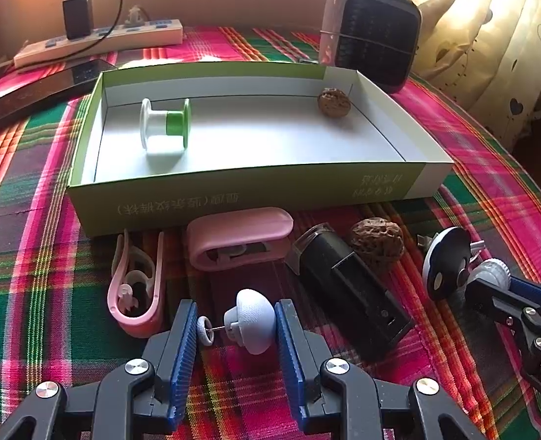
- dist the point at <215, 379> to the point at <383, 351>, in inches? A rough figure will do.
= 3
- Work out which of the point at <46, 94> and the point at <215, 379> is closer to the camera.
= point at <215, 379>
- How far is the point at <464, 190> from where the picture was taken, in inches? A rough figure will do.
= 9
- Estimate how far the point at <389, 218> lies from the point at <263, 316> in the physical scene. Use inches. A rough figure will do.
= 5
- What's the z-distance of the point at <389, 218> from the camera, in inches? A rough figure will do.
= 7
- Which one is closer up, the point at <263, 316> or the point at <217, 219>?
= point at <263, 316>
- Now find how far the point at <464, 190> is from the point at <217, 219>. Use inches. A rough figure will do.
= 9
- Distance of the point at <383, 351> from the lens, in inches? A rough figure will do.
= 4
